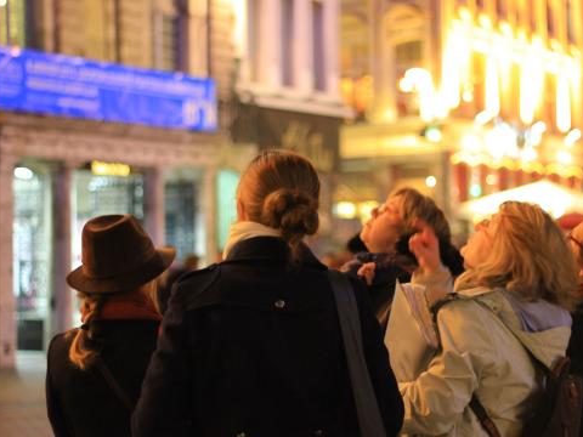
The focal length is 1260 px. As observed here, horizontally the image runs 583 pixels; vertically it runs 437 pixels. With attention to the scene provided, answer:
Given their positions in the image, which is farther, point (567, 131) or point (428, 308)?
point (567, 131)

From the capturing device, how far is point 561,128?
45.5 m

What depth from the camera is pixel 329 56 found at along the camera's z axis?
1060 inches

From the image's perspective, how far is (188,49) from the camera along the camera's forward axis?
22716 millimetres

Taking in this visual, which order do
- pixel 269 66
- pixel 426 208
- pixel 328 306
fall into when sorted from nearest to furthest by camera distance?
pixel 328 306 < pixel 426 208 < pixel 269 66

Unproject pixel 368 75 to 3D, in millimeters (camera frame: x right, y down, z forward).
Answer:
(2328, -4308, 38022)

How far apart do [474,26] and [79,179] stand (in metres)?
20.6

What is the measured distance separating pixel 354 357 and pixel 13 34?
1731cm

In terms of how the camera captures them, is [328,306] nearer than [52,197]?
Yes

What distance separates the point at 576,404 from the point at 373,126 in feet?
110

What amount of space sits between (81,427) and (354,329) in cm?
113

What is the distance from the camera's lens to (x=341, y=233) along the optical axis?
27780 millimetres

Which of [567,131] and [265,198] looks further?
[567,131]

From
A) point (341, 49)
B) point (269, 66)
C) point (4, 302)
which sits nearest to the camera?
point (4, 302)

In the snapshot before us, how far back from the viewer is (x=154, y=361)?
138 inches

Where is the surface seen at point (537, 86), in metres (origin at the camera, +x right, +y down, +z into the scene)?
(8.56, -4.59, 43.73)

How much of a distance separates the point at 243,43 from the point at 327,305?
21330 mm

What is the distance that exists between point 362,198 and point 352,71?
862cm

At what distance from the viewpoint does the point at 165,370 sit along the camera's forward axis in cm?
346

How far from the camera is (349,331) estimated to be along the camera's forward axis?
3.60 metres

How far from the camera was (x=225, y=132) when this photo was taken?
75.7ft

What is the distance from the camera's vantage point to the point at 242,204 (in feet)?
12.1

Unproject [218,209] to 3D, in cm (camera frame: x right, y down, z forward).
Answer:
(-135, -17, 2317)
